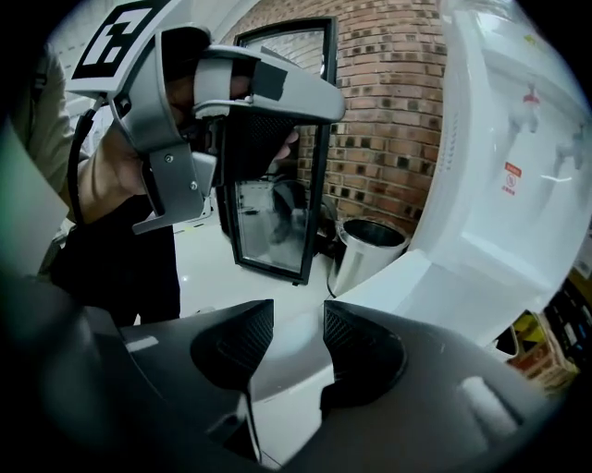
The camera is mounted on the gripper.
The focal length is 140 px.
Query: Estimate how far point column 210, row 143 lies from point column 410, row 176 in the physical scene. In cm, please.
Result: Roughly 62.6 centimeters in a straight line.
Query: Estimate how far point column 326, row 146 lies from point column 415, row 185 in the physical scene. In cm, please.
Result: Roughly 38.6 centimeters in a straight line.
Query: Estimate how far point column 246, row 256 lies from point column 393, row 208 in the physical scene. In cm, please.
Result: Roughly 70.4 centimeters in a straight line.
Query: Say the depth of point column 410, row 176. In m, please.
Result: Estimated at 0.431 meters.
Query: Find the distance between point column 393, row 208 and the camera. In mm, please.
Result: 516 millimeters, roughly.
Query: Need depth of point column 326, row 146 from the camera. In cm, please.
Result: Looks like 34.7 centimeters.
